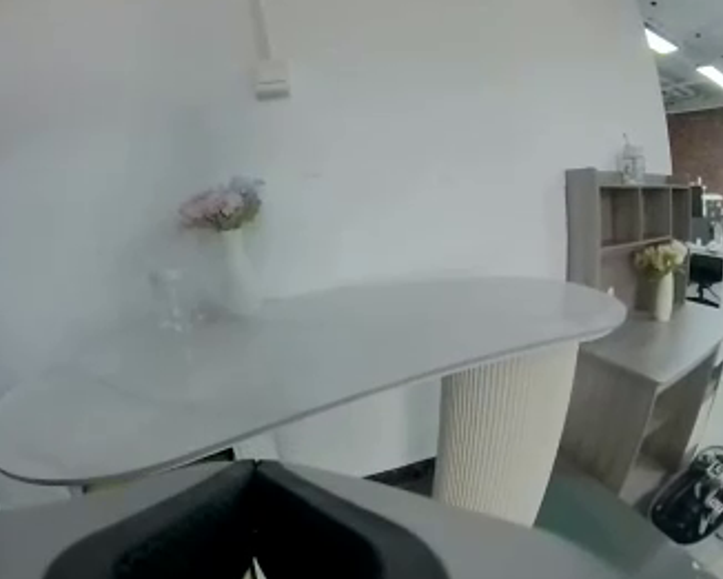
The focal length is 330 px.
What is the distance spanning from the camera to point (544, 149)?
3.724 ft

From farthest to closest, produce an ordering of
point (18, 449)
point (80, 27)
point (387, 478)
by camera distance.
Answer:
1. point (387, 478)
2. point (80, 27)
3. point (18, 449)

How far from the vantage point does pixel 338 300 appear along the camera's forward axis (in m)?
0.822

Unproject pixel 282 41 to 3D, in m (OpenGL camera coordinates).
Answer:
(-0.173, 0.671, -0.776)

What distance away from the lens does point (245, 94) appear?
0.765 metres

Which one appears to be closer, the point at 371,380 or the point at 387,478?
the point at 371,380

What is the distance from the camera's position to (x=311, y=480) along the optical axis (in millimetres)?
93

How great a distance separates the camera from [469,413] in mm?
689

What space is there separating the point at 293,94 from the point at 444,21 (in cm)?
56.9

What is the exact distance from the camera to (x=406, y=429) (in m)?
1.122

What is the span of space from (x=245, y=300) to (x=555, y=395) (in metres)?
0.683

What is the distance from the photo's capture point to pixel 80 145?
62.6cm

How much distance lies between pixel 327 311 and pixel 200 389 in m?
0.365

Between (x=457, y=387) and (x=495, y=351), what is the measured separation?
252 mm

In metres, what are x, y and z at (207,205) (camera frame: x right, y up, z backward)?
(-0.313, 0.182, -0.639)

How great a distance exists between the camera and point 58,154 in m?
0.605

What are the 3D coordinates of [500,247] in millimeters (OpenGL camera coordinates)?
(456, 137, -1119)

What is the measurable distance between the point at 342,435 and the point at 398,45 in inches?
47.14

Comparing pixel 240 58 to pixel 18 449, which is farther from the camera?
pixel 240 58

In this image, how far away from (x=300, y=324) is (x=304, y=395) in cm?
28.4

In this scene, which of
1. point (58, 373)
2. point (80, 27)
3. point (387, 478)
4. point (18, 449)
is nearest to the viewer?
point (18, 449)

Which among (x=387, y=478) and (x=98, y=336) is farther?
(x=387, y=478)

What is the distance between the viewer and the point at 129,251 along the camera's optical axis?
28.25 inches
